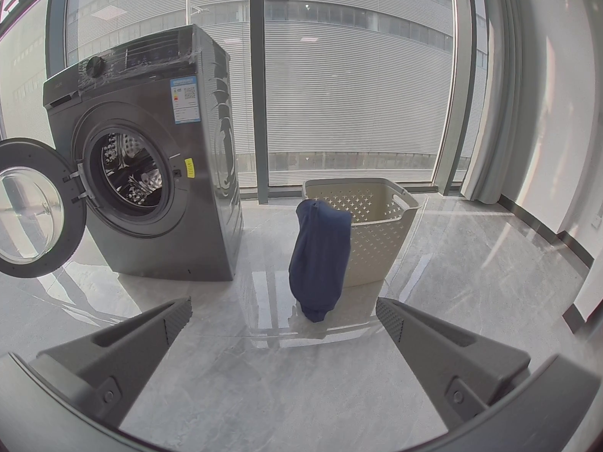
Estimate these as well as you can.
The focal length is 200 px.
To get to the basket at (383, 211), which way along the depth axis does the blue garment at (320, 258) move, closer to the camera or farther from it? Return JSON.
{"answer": "farther"}
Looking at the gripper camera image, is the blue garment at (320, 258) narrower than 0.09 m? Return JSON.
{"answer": false}
